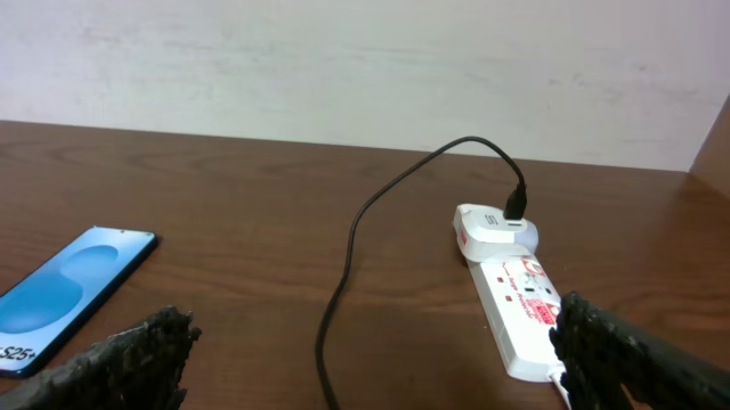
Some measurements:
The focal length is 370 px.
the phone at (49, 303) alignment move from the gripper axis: 24.1cm left; 11.6cm down
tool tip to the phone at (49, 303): 30.7cm
